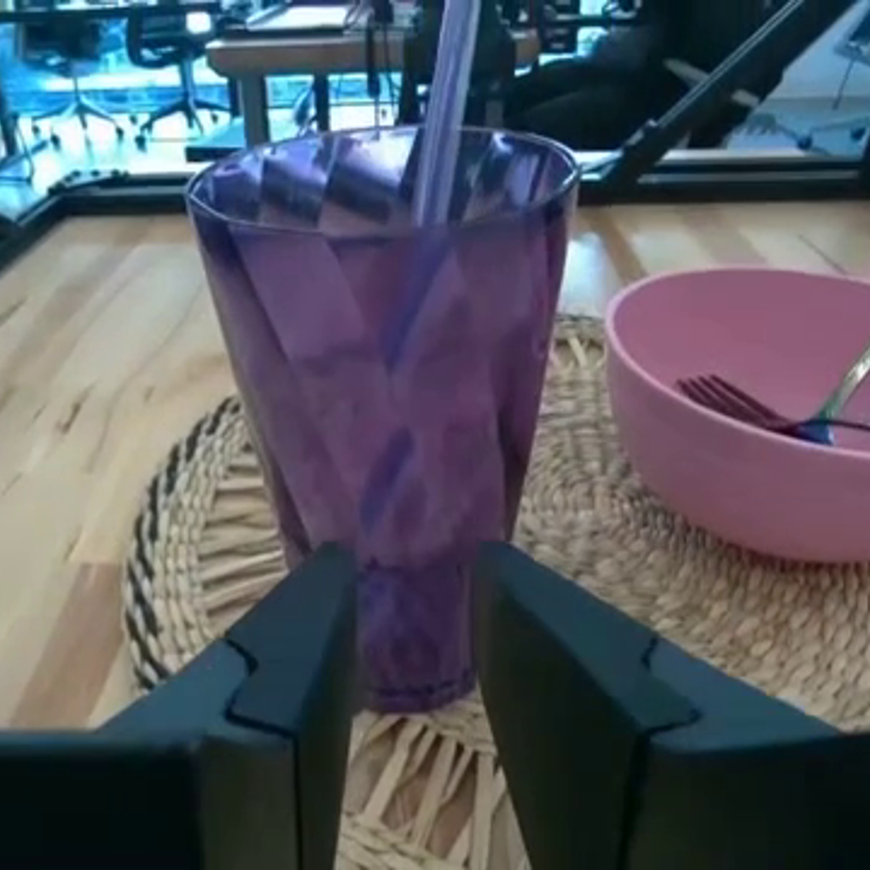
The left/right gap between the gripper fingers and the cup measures 2 millimetres left.
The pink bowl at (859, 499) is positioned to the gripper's right.
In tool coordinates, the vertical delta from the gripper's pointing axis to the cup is 25 millimetres up.
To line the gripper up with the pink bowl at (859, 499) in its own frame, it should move 150 millimetres right and 44 millimetres down.
